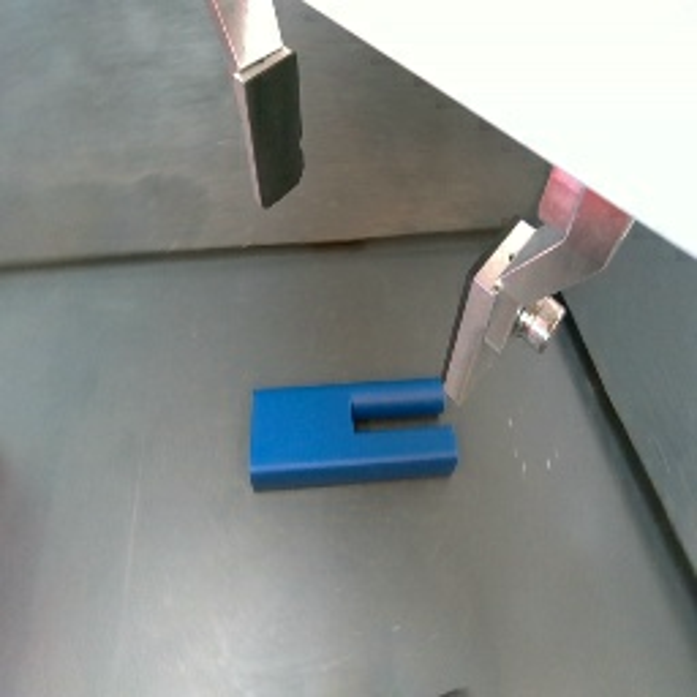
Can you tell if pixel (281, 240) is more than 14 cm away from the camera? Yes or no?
yes
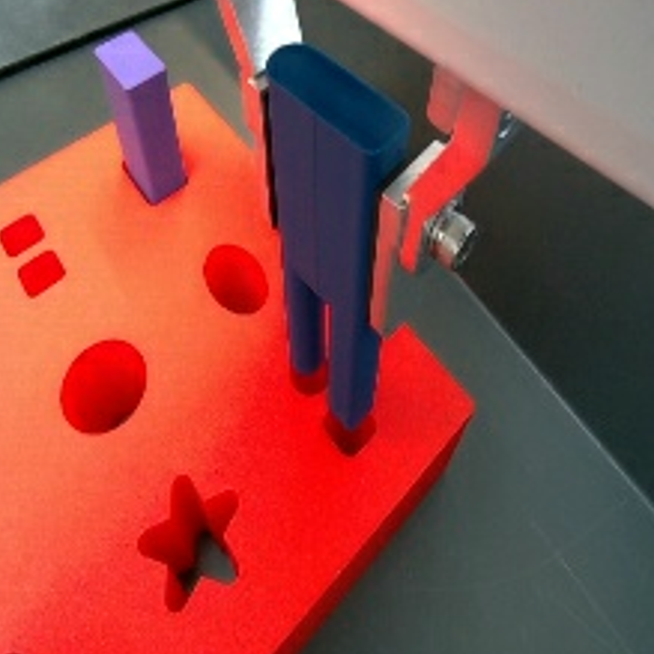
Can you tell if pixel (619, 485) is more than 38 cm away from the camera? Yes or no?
no
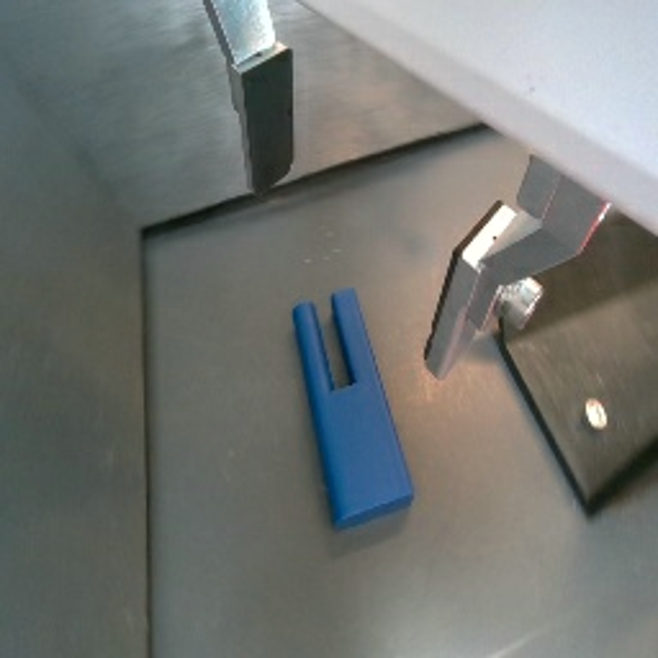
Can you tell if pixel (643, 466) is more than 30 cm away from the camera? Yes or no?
no
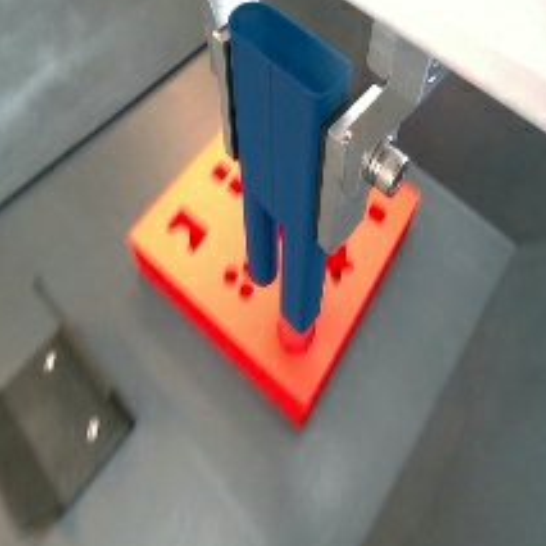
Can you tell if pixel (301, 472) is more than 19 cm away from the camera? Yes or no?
yes
